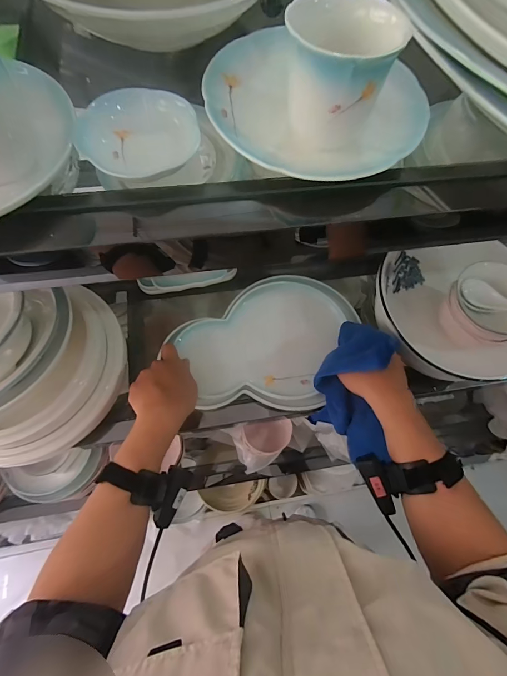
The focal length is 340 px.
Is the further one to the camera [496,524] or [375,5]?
[496,524]

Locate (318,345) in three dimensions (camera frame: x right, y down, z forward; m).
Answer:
(0.110, 0.013, 0.568)

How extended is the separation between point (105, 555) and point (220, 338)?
33.1cm

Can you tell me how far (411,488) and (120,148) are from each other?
0.461m

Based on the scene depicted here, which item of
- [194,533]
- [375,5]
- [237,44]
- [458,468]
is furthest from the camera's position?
[194,533]

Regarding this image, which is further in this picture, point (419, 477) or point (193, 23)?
point (419, 477)

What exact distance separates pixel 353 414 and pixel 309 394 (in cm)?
7.1

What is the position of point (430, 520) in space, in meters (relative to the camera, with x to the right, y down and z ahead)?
(0.200, 0.206, 0.381)

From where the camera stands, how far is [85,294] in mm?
550

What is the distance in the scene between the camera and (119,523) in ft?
1.189

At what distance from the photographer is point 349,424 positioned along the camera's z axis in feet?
1.687

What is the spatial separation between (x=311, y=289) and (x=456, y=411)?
0.960m

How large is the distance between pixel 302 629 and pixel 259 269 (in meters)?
0.686

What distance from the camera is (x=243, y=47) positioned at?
0.303 meters

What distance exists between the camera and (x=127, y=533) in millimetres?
365

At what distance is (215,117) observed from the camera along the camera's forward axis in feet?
0.890

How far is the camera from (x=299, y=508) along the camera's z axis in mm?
1363

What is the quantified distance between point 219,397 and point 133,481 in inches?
7.00

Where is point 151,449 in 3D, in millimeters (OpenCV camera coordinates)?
(-121, 132, 400)

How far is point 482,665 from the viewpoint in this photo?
0.197 meters

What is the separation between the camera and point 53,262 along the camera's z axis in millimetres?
1649

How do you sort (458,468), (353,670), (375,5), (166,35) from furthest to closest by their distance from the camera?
(458,468) → (166,35) → (375,5) → (353,670)

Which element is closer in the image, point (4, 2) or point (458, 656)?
point (458, 656)
